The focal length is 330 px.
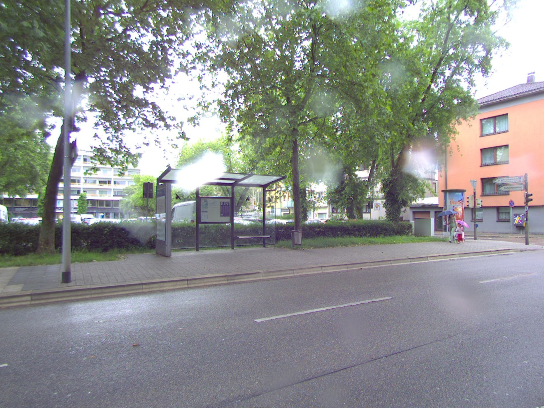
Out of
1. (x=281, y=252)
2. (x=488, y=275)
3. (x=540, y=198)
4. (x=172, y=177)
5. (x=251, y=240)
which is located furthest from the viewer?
(x=540, y=198)

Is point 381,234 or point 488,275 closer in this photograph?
point 488,275

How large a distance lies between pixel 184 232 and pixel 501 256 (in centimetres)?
1277

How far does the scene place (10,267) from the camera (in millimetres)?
8098

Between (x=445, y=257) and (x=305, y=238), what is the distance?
5.53 m

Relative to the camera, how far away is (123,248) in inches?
491

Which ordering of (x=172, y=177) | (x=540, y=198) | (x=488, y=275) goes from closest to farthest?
(x=488, y=275) → (x=172, y=177) → (x=540, y=198)

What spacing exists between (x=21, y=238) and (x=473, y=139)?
36.9 m

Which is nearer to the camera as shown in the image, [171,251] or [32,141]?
[171,251]

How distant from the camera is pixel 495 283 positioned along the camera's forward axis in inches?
299

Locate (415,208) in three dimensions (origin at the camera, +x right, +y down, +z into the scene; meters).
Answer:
(16.59, 0.56, 39.40)

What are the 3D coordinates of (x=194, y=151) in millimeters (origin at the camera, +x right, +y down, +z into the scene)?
(-9649, -6307, 41458)

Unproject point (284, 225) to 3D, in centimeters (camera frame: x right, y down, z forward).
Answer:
(61, 108, 1725)

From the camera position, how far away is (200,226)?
49.1 ft

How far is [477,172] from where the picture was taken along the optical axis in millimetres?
33283

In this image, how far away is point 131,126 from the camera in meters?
13.8

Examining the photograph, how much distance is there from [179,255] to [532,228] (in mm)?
32094

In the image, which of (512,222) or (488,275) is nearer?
(488,275)

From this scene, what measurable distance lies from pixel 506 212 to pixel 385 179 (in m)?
17.7

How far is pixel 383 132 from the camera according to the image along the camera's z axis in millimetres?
10812

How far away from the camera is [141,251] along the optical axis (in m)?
11.5

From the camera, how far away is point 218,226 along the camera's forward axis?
1566 centimetres

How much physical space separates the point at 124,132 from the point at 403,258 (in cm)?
1409
